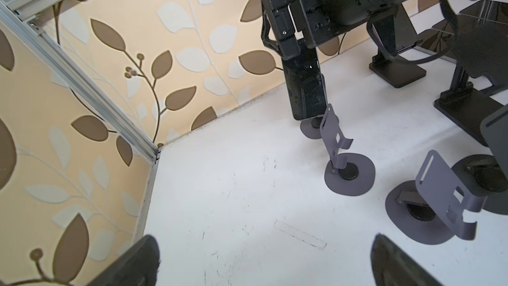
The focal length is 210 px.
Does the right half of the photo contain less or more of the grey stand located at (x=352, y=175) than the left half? more
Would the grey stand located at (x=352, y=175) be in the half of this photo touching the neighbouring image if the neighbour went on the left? no
